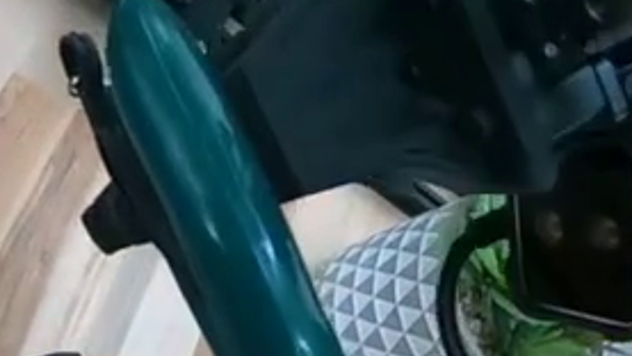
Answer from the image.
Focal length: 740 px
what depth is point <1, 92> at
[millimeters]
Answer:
About 418 millimeters.
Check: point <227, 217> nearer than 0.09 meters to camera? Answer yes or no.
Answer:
No.
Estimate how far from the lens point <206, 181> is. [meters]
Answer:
About 0.121 meters.
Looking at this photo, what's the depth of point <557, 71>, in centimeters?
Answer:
About 14.5 centimeters.
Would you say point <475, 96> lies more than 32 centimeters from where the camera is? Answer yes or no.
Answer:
No.
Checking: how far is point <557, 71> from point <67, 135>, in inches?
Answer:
About 13.8 inches.
